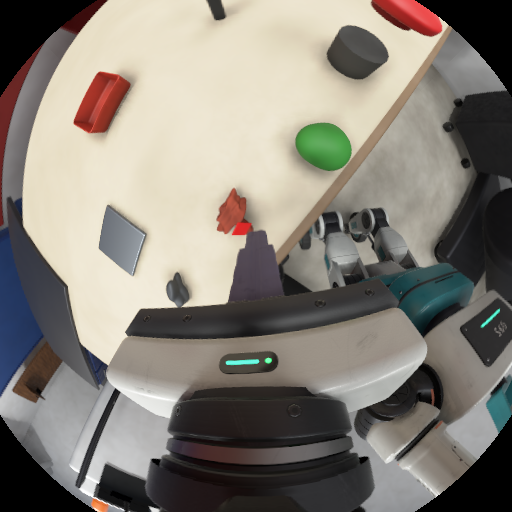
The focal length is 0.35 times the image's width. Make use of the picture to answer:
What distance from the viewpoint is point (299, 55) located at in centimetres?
16.9

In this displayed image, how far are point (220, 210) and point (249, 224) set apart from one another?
1.97 inches

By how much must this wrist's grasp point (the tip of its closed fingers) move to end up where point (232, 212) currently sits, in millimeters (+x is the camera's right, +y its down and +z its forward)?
(-38, -48, 62)

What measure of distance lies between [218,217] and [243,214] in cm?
3.9

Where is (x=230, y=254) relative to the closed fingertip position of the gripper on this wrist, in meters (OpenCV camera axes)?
(-0.050, 0.015, 0.129)

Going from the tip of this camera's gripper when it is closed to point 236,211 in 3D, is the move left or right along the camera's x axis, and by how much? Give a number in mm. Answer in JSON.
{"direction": "left", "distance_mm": 32}

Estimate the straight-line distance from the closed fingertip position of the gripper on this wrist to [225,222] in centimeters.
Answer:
8.8

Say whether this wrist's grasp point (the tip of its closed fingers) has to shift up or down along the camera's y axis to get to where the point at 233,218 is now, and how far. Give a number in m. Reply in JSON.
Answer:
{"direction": "up", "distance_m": 0.040}

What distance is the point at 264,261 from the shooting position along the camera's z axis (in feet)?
0.436

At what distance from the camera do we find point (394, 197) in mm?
1063

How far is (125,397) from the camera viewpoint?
1.649 m

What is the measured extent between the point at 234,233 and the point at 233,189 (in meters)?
0.068

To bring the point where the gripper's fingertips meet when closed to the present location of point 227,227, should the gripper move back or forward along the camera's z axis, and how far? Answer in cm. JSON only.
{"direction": "forward", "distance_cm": 7.1}

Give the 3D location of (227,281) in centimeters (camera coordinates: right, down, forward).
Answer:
(-5.8, 5.2, 36.3)

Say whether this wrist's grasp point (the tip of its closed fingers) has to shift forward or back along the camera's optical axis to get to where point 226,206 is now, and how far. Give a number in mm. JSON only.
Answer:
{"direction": "forward", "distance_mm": 55}

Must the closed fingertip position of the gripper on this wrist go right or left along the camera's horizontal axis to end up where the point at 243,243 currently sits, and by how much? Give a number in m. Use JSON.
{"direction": "left", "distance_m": 0.025}

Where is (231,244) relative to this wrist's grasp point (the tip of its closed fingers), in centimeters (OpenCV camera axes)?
(-4.7, -0.3, 12.1)

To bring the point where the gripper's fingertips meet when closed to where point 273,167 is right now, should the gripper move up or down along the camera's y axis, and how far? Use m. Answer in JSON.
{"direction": "up", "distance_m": 0.125}

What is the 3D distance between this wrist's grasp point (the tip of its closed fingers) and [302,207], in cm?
13.2

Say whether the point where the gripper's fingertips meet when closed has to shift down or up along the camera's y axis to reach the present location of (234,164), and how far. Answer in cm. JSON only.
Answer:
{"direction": "up", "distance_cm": 13.1}
